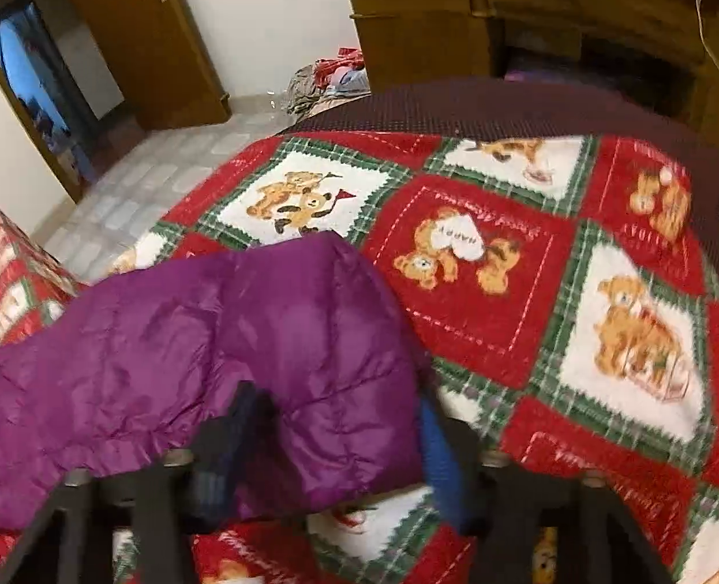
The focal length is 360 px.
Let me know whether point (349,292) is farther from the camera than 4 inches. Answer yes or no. Yes.
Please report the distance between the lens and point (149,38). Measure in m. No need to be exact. 1.41
